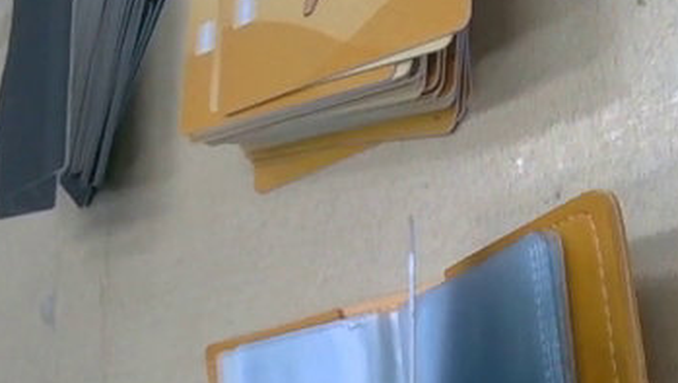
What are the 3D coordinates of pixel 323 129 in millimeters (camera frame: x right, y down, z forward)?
(-3, -16, 225)

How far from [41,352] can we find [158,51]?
5.38 inches

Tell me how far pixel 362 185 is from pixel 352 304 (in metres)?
0.03

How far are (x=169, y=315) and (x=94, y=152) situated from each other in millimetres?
79

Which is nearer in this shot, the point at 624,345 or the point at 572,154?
the point at 624,345

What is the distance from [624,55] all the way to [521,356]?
0.07 metres

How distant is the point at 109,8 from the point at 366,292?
0.544 feet

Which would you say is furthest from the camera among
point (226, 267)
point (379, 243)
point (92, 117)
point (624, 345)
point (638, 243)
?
point (92, 117)

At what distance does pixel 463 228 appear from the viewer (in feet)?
0.64

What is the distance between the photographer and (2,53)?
447 millimetres

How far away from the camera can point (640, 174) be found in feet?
0.53

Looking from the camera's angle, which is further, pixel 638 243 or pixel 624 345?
pixel 638 243

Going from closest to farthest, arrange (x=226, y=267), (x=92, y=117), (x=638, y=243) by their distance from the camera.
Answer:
(x=638, y=243)
(x=226, y=267)
(x=92, y=117)

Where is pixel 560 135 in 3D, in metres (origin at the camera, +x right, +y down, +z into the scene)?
(0.047, -0.012, 0.179)

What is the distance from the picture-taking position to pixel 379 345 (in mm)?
185

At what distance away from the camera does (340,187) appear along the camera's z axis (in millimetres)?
230

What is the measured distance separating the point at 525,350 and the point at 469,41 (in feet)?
0.28

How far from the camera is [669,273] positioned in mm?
153

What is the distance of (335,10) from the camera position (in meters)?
0.20

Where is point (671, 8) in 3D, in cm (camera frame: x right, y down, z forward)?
(6.5, -3.6, 16.4)

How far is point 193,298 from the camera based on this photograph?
0.28 metres

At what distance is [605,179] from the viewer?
168mm

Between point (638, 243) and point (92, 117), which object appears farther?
point (92, 117)
